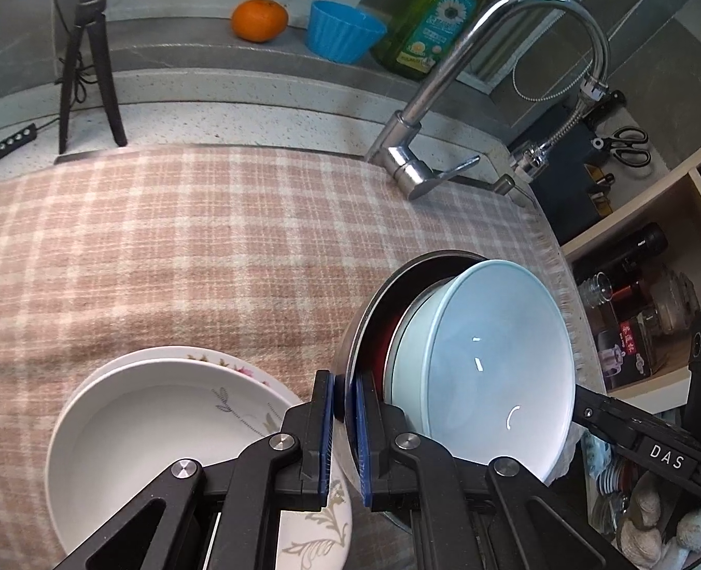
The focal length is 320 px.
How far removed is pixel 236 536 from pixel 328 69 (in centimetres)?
48.1

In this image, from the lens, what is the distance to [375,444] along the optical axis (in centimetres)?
7.7

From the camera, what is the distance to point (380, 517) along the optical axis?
207mm

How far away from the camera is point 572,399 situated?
0.13 metres

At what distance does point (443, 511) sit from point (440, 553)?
0.01m

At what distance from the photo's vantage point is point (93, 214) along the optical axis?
204mm

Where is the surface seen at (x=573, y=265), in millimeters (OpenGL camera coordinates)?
(445, 43, -525)

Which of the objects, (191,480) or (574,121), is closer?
(191,480)

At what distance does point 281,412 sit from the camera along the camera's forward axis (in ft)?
0.55

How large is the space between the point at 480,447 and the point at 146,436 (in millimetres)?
188

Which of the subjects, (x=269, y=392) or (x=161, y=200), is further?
(x=161, y=200)

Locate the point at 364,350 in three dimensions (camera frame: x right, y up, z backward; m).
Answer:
(0.006, -0.026, -0.124)

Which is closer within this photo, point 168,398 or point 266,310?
point 168,398

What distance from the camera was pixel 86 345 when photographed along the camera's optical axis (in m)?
0.17

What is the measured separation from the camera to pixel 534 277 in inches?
5.42

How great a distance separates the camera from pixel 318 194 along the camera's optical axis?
315mm

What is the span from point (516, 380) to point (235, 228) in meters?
0.24

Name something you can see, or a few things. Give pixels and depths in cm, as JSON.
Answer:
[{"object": "pale blue bowl", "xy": [501, 367], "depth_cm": 14.4}, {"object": "tabletop", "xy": [154, 242], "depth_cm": 22.1}, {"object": "floral plate", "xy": [314, 538], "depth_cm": 14.8}]
